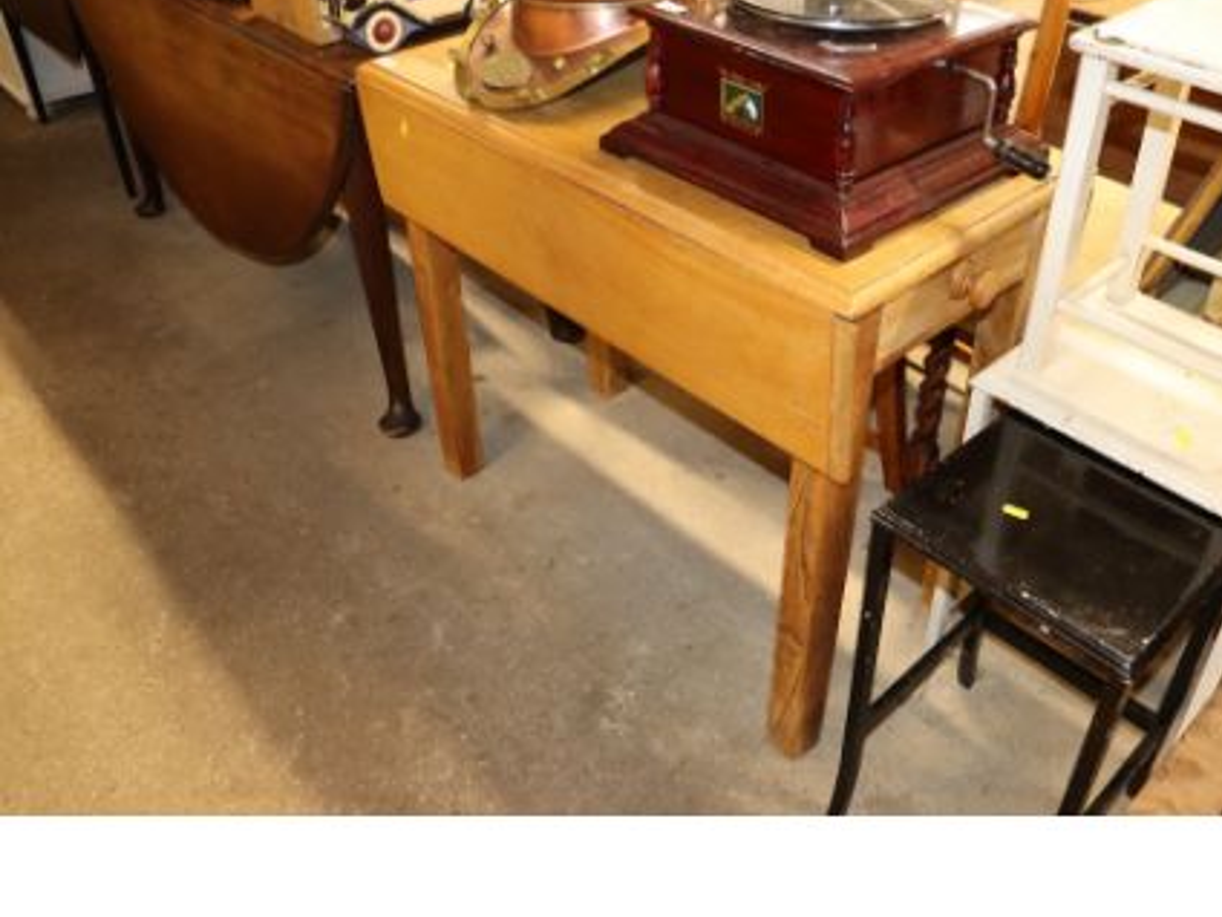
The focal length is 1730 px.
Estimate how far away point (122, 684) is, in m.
2.675
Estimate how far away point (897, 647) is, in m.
2.747
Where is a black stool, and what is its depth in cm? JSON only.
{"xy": [1053, 586], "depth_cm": 203.9}
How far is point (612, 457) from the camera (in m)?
3.168
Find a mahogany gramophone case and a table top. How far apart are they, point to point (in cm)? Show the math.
Mahogany gramophone case: at (825, 113), depth ≈ 207.2 cm
Table top: at (693, 203), depth ≈ 221.3 cm
Offset across the image ≈ 18.3 cm
Depth offset = 221.3 − 207.2 = 14.1 cm
Straight-line distance = √(offset across the image² + depth offset²) = √(18.3² + 14.1²) = 23.1 cm
